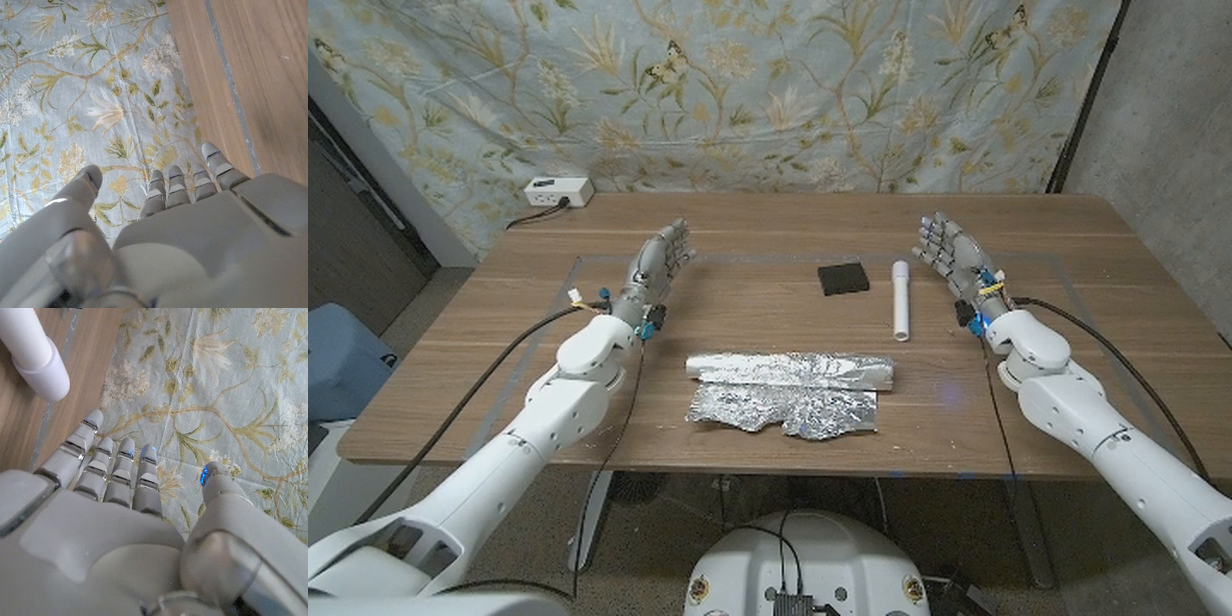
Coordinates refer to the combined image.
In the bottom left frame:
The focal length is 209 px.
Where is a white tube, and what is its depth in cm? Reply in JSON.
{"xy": [32, 346], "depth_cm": 14.0}
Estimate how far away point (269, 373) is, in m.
0.481
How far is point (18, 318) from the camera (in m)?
0.119
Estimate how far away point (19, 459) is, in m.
0.217
